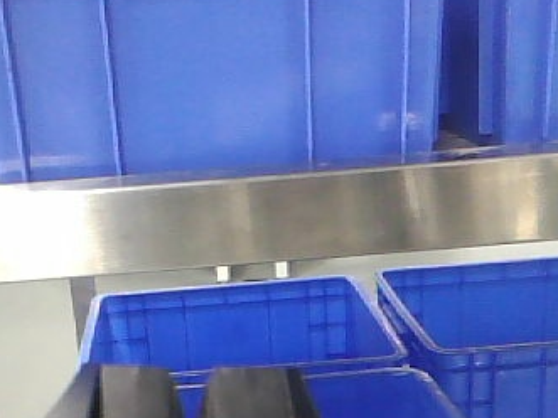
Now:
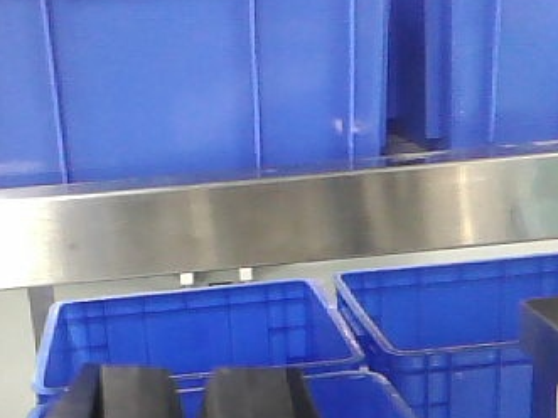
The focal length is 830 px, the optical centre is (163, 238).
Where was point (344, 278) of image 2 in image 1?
[385, 276]
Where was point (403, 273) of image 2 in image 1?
[445, 272]
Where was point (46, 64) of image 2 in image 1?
[102, 59]
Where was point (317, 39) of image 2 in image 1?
[371, 34]
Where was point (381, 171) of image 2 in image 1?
[431, 166]
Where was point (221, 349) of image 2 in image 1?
[261, 345]
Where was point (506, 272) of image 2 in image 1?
[552, 271]
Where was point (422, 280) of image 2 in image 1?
[465, 279]
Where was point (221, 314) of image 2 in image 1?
[261, 309]
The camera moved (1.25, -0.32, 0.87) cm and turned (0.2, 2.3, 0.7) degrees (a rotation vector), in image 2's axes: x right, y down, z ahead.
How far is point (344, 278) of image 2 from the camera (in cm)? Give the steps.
Same point in image 1: (385, 276)
Lens distortion: small
Corrected for the turn = (385, 276) rotated by (-0.2, -2.3, -0.7) degrees = (350, 276)
Parallax in x = 350 - 344 = 6 px, too small to triangulate
Depth by eye ≈ 132.2 cm
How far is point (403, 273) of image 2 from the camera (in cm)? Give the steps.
Same point in image 1: (445, 272)
Lens distortion: small
Corrected for the turn = (445, 272) rotated by (-0.2, -2.3, -0.7) degrees = (409, 271)
Parallax in x = 409 - 403 = 6 px, too small to triangulate
Depth by eye ≈ 133.4 cm
